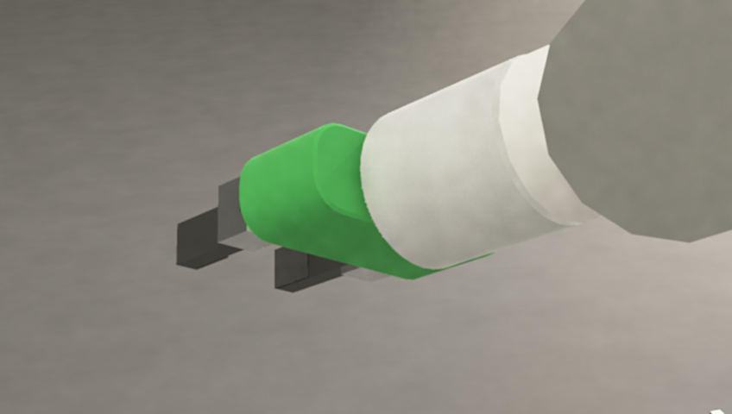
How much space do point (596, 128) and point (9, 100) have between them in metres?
1.702

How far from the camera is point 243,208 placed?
0.602 meters

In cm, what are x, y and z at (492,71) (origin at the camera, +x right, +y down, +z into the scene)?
(5.0, -5.4, 55.5)

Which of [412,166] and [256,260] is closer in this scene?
[412,166]

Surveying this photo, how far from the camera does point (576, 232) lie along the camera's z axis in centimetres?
143.5

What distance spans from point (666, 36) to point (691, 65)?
0.013 m

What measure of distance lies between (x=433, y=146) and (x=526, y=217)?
0.047 meters

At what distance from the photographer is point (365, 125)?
1.861 m

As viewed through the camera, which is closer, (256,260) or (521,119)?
(521,119)

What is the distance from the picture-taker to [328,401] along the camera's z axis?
109.1 centimetres

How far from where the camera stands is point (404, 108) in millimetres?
592

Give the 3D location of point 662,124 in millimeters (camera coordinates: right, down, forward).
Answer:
(99, -28, 472)

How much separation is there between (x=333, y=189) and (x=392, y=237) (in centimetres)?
3.2

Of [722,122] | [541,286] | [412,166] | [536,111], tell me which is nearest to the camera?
[722,122]

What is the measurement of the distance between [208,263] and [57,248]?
0.819 metres

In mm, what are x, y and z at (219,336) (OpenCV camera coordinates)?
(-126, 112, 1218)

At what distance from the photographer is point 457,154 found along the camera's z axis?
548mm

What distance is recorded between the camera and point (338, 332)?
3.993ft

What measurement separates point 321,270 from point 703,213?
0.254 m

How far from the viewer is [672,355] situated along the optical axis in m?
1.146

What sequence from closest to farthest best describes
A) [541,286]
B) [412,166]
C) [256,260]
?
1. [412,166]
2. [541,286]
3. [256,260]

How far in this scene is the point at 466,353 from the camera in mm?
1166
